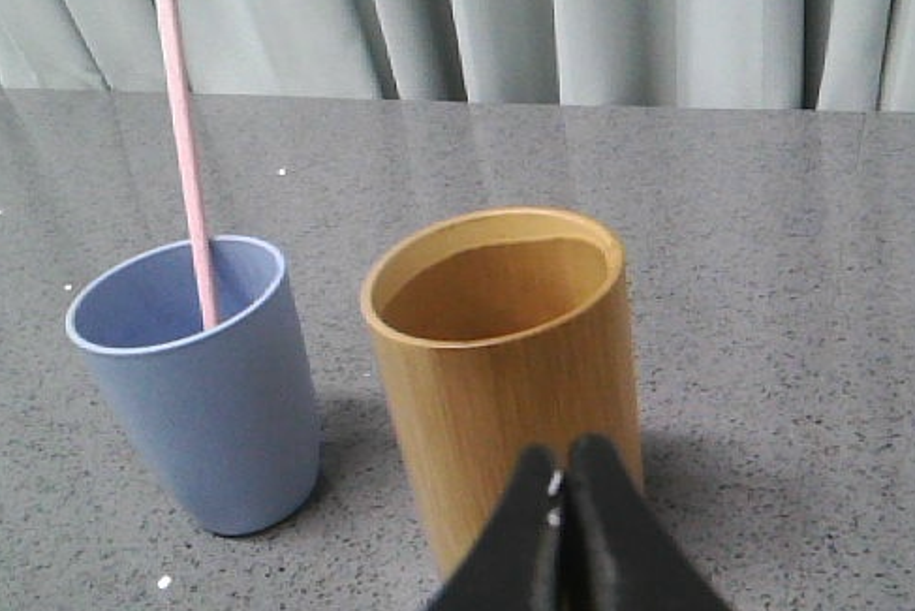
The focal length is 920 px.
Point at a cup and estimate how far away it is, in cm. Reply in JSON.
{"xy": [213, 403], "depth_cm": 33.1}
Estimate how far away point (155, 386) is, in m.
0.321
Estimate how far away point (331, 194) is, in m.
0.644
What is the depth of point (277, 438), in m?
0.357
